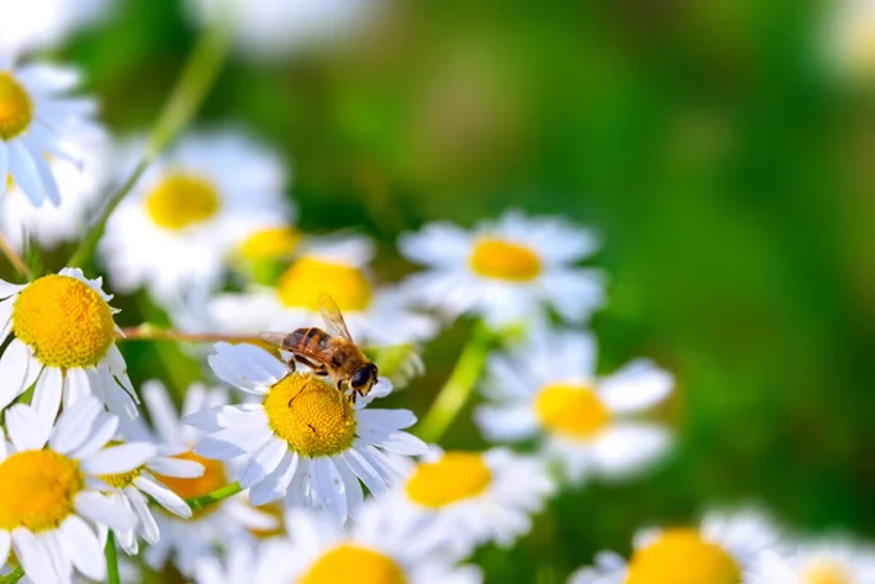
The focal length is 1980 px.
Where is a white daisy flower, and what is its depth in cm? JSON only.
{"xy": [305, 434], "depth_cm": 20.6}
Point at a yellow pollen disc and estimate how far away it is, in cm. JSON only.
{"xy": [63, 321], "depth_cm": 19.7}
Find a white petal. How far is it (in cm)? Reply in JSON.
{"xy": [635, 387], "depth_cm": 28.9}
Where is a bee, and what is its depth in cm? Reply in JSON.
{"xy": [328, 351], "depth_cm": 22.3}
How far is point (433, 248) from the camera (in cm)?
29.2
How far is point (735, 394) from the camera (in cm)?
35.6
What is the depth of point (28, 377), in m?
0.196
